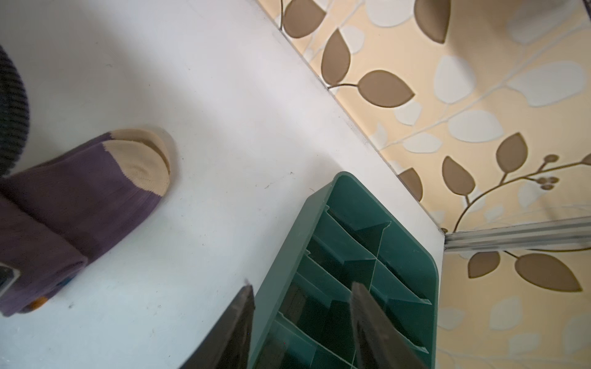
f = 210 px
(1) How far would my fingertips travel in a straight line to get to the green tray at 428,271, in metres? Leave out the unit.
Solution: 0.325
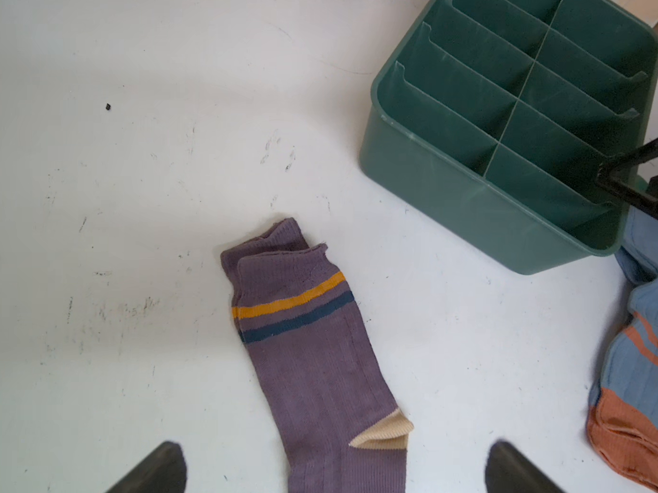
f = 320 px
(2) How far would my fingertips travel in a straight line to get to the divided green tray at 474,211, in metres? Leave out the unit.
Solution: 0.250
